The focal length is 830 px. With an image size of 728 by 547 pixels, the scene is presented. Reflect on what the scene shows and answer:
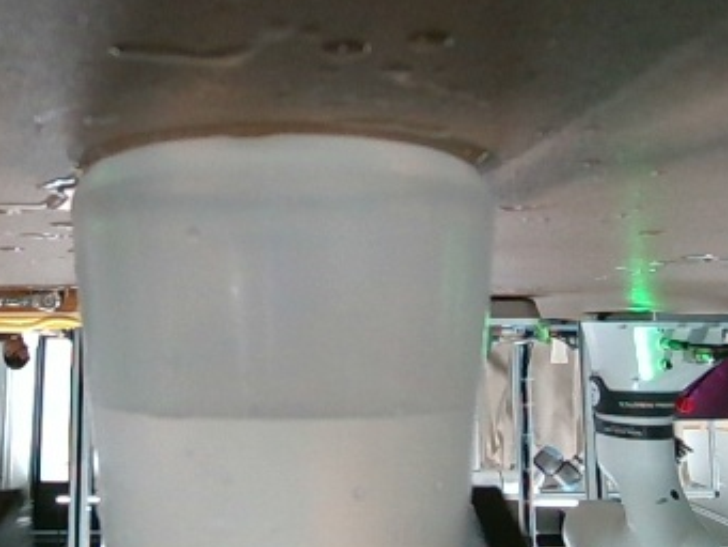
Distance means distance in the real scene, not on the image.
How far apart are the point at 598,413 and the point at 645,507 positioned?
0.148 meters

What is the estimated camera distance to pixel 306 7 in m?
0.069

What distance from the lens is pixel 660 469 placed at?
1249 mm

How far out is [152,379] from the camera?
4.71 inches

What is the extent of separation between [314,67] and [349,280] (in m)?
0.038

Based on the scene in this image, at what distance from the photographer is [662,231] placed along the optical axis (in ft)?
0.790

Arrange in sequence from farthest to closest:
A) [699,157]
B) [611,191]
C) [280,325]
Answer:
[611,191], [699,157], [280,325]

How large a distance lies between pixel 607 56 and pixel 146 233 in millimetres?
68

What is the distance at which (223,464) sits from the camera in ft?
0.383

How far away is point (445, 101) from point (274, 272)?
0.110ft

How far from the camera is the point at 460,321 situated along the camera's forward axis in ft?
0.429

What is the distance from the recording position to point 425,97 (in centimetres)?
9.9

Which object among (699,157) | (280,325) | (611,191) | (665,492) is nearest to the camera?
(280,325)

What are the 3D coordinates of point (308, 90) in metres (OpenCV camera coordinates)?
(-0.007, -0.021, 0.096)

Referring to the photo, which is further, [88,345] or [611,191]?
[611,191]

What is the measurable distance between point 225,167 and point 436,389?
1.80 inches

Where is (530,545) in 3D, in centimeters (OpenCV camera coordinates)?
(2.6, 4.2, 13.4)

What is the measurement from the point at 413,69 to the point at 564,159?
2.19 inches

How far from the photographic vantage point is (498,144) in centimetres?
12.5

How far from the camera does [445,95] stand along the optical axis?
9.9cm

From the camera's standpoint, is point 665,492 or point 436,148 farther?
point 665,492

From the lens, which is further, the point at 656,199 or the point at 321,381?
the point at 656,199

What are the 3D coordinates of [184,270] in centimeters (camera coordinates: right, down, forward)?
(-2.6, -0.1, 11.7)
